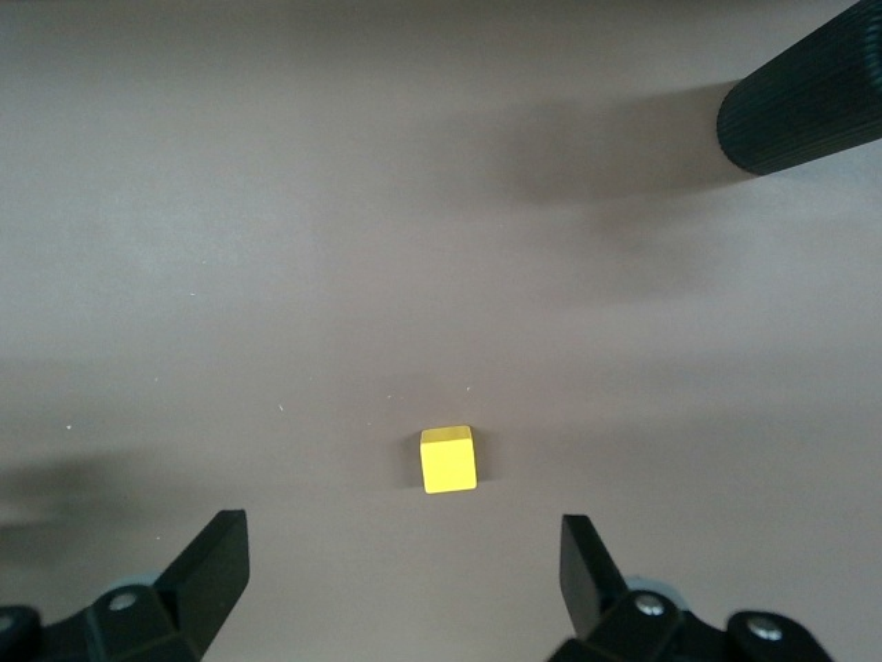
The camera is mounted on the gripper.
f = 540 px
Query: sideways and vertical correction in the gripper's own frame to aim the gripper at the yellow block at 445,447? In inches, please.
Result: right 0.6 and down 3.4
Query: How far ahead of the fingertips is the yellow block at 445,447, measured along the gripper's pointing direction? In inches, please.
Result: 12.9
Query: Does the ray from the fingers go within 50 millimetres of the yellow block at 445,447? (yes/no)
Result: No.
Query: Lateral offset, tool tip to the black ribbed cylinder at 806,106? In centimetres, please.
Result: right 28.2
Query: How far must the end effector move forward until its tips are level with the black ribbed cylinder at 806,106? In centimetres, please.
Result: 25.0
